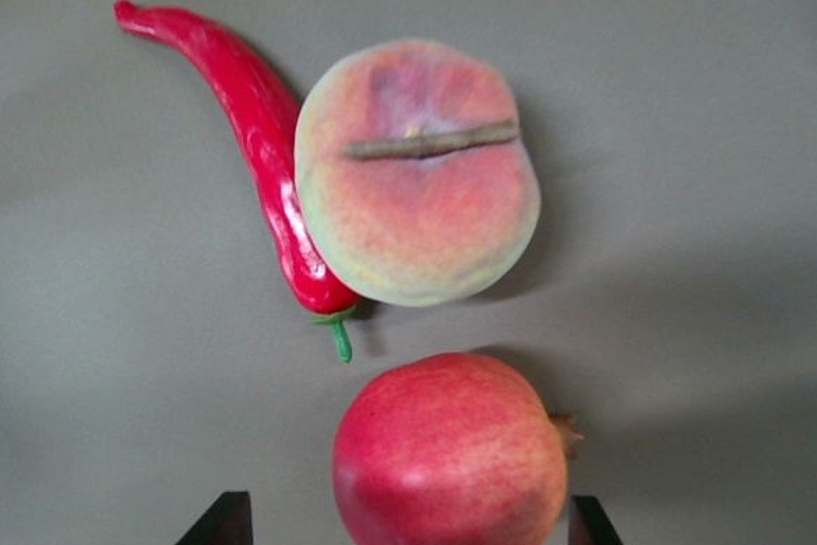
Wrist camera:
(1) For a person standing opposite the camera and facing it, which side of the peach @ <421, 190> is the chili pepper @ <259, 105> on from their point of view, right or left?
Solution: Right.
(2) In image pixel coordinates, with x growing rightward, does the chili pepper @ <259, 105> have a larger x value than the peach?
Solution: No.
